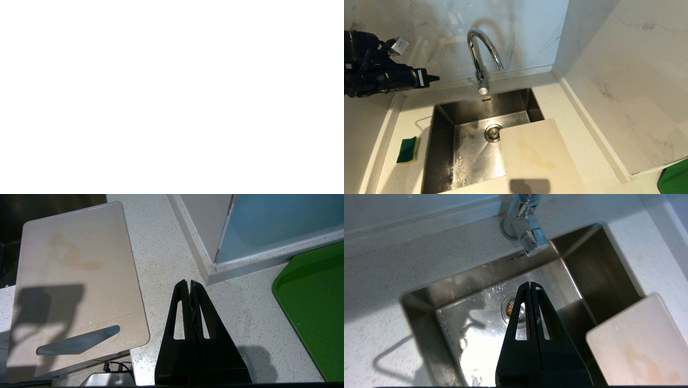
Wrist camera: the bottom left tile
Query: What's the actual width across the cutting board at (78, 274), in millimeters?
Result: 273 mm
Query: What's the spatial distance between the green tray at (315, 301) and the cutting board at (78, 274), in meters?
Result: 0.507 m
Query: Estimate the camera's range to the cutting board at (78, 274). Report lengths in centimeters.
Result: 39.7 cm
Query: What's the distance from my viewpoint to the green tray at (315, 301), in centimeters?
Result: 34.2 cm
